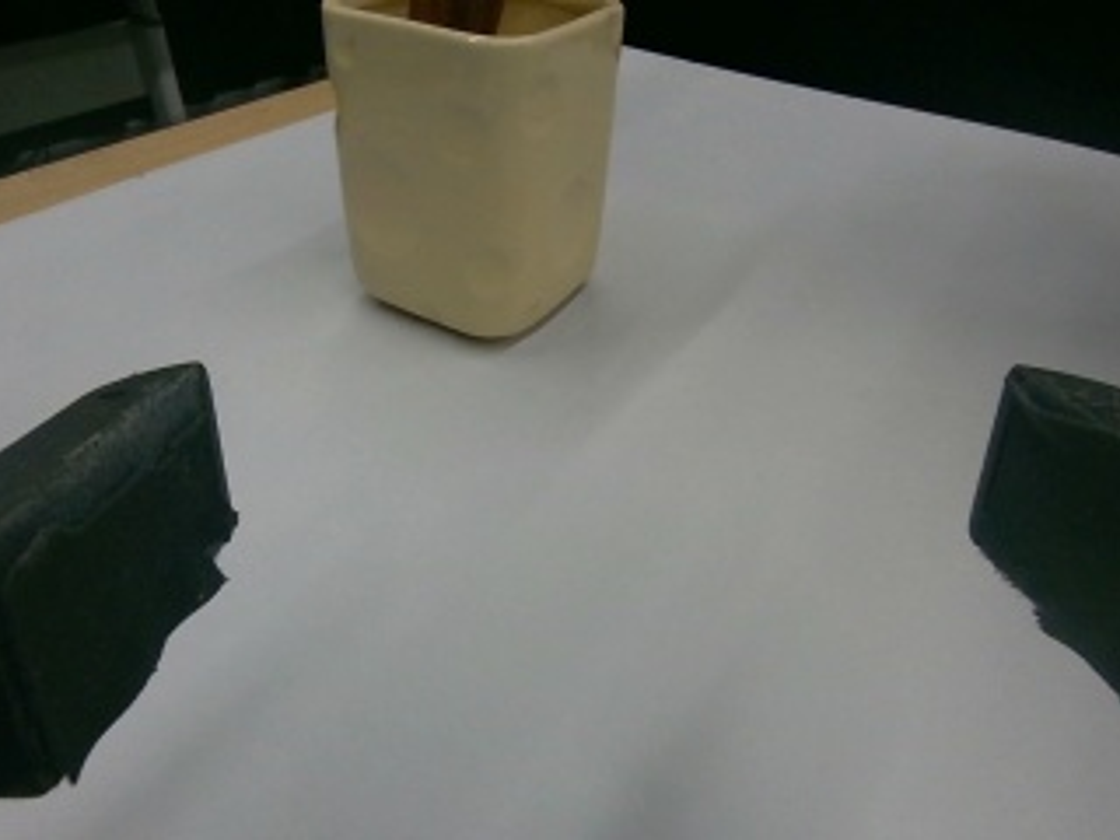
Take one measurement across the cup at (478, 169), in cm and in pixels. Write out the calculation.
Actual span ≈ 9.7 cm
Edge pixels: (341, 169), (607, 169)
Span in pixels = 607 - 341 = 266 px
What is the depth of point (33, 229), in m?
0.344
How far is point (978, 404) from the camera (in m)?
0.279
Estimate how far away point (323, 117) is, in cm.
48.2
